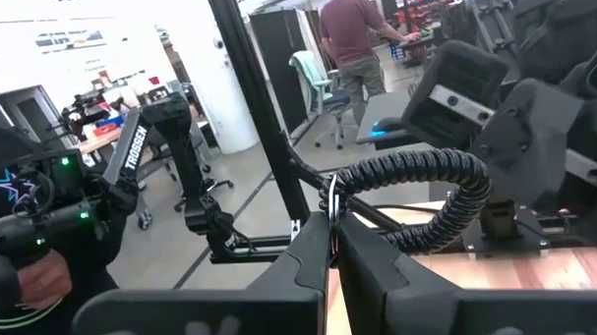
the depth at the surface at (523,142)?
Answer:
166 mm
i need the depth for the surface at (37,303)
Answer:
463 mm
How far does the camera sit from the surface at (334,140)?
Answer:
3798 mm
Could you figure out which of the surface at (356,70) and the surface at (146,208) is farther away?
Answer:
The surface at (146,208)
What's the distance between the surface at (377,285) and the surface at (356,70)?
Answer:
3157 mm
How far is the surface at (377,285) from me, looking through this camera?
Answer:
63 mm
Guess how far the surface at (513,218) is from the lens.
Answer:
544 mm
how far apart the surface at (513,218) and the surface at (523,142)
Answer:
468 mm
